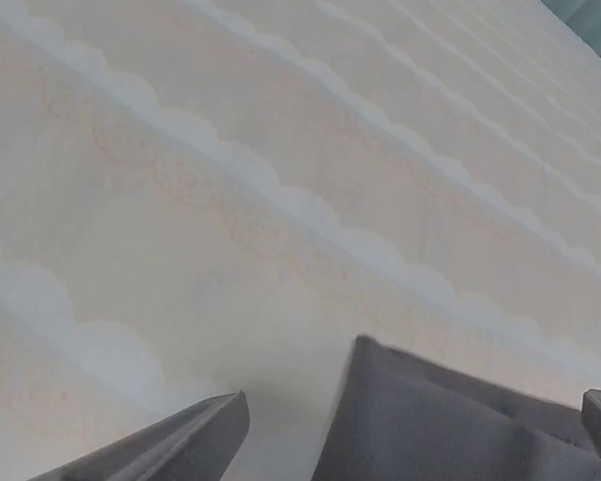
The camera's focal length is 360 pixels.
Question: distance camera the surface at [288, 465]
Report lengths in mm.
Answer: Roughly 95 mm.

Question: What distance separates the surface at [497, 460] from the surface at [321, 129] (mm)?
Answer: Roughly 149 mm.

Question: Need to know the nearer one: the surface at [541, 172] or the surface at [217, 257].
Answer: The surface at [217, 257].

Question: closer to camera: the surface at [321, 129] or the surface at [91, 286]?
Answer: The surface at [91, 286].

